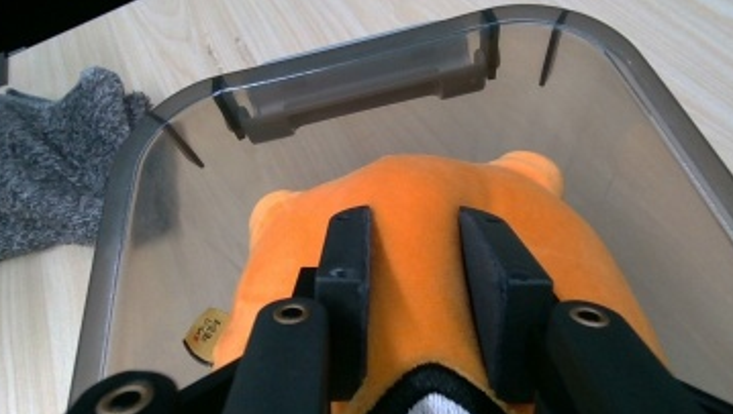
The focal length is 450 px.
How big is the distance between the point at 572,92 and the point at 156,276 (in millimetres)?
148

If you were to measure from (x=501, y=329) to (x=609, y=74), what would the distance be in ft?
0.335

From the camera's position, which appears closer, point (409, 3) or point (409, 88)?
point (409, 88)

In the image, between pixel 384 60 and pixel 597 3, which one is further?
pixel 597 3

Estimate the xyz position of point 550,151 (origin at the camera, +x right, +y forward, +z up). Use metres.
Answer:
(0.073, 0.175, 0.022)

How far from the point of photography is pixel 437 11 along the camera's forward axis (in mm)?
345

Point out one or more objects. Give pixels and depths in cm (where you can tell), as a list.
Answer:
- smoky plastic bin (652, 96): 12.3 cm
- orange plush toy (427, 200)

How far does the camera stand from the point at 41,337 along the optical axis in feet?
0.849

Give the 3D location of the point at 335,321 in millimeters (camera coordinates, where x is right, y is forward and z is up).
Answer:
(-5, 72, -19)

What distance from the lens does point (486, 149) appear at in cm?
19.1

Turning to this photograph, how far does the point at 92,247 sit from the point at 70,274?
0.066 ft

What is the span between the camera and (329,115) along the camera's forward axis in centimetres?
16.7

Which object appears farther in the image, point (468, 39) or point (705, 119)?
point (705, 119)

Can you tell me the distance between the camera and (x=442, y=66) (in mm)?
158

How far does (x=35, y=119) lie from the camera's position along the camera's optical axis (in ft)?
0.981

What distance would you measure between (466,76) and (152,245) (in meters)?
0.121

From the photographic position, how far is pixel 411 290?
0.084 meters

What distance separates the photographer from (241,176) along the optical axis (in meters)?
0.175
